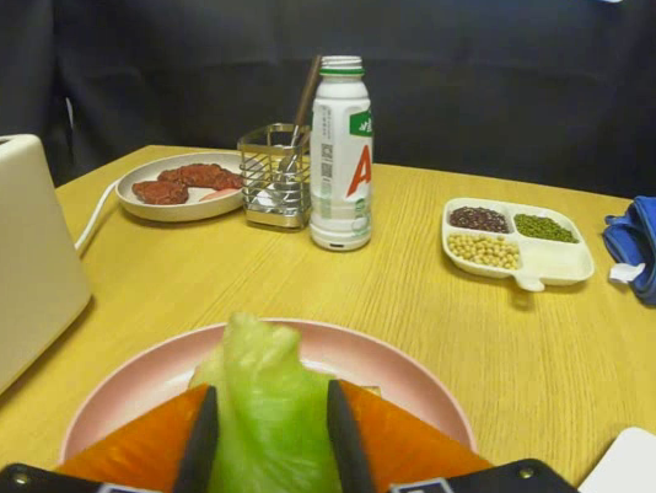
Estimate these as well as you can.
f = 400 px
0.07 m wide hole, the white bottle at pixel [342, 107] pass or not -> yes
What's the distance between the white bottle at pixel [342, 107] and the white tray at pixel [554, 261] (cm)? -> 25.8 cm
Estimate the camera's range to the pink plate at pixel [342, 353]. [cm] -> 23.9 cm
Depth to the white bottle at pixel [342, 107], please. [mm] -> 326 mm
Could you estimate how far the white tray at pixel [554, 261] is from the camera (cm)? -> 31.3 cm
